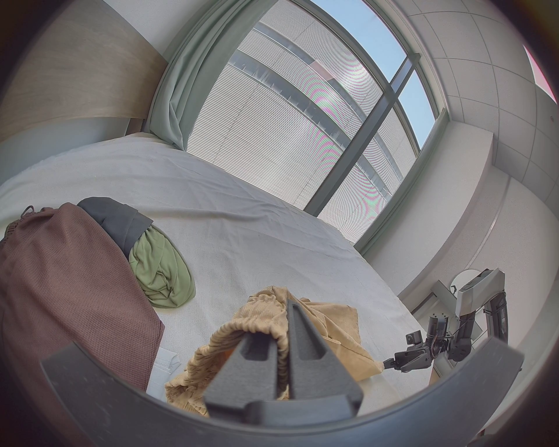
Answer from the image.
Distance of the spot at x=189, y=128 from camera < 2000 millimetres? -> yes
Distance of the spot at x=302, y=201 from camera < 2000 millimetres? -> yes
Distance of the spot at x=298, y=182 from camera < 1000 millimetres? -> no
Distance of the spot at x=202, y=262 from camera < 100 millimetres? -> no
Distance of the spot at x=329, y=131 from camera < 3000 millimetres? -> yes
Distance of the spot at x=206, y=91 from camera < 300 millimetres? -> no
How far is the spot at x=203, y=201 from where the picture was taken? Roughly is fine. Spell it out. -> four hundred seventy-nine millimetres
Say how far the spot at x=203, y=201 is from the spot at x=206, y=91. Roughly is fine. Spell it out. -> seven hundred seventy-eight millimetres
